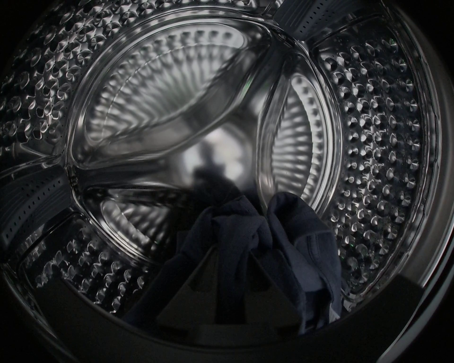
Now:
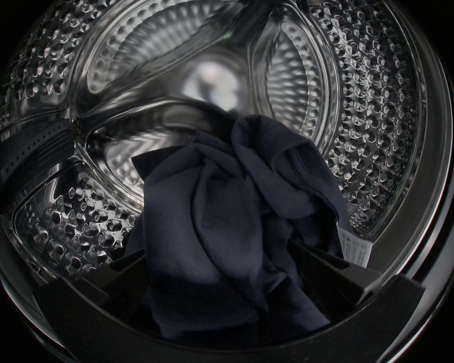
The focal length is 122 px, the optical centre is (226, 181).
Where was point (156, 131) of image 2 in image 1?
[153, 202]
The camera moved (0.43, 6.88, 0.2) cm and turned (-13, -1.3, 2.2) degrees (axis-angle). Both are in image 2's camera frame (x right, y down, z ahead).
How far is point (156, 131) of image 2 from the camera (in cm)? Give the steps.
Match in image 1: (153, 202)
Lens distortion: too large to triangulate
Depth ≈ 15.4 cm
